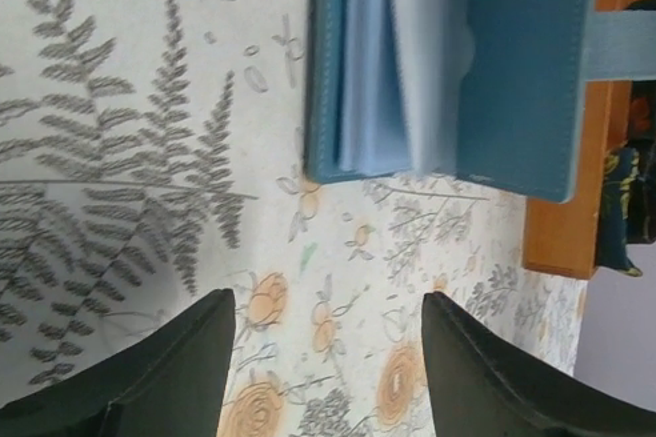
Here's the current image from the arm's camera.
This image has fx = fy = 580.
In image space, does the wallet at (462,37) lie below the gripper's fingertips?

No.

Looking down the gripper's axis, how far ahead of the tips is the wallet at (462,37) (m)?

Around 0.118 m forward.

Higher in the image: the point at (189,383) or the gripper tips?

In the image, the gripper tips appear higher than the point at (189,383).

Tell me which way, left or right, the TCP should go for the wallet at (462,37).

That's right.

